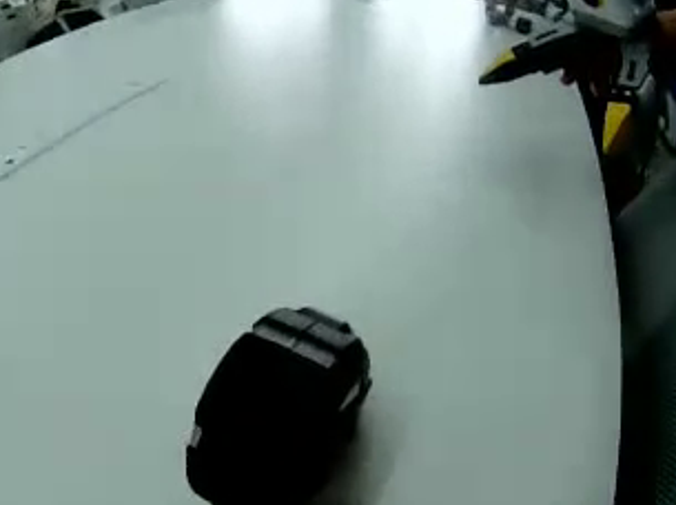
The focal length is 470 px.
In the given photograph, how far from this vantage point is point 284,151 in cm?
44.4

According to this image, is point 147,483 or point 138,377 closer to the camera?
point 147,483

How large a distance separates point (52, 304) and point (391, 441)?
249mm

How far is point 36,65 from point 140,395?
37.80 inches

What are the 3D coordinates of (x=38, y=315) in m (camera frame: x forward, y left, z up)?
(0.282, 0.211, -0.039)

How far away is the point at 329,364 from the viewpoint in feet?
0.532

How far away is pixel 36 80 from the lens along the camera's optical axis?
2.395 ft

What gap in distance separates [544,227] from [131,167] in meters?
0.384

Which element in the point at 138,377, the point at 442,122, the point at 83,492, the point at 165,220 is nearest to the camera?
the point at 83,492

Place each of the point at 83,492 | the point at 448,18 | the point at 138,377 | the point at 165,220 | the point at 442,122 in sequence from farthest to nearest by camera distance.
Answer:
the point at 448,18
the point at 442,122
the point at 165,220
the point at 138,377
the point at 83,492

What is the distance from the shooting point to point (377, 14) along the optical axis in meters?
0.961

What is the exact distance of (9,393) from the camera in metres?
0.233

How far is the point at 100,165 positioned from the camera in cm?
44.0

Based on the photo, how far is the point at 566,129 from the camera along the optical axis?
1.708 ft

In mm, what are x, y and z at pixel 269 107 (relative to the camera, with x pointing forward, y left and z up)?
(528, 78, 171)

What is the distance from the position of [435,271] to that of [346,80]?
37.7 cm

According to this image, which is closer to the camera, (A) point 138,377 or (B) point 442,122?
(A) point 138,377

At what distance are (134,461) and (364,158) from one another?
32.4 cm

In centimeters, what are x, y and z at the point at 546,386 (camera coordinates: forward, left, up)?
(24.6, -12.2, -7.5)

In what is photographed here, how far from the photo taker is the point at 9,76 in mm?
807

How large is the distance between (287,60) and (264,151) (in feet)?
0.981

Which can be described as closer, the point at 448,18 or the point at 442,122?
the point at 442,122

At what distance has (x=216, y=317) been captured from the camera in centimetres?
28.3
